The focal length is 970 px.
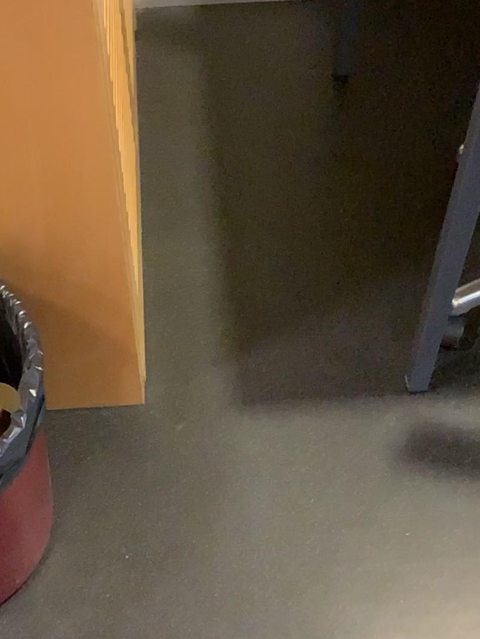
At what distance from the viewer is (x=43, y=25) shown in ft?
3.06

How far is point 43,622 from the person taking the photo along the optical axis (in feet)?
4.18

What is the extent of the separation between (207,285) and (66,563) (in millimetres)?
524

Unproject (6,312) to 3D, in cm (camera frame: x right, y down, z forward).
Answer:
(-28, -1, 117)

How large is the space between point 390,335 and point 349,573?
0.41m

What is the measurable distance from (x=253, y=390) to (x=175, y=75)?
777mm

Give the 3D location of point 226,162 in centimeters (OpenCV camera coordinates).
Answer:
(-3, -29, 181)

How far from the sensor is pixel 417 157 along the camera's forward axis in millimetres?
1821

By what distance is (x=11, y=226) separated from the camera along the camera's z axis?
1157 mm

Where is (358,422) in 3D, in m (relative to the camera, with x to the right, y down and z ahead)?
(0.18, 0.15, 1.47)

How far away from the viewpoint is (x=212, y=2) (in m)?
2.09

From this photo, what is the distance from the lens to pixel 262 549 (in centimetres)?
134

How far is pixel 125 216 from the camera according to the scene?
1182mm

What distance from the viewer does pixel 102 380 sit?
1.44 metres

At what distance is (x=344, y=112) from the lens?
6.21 ft
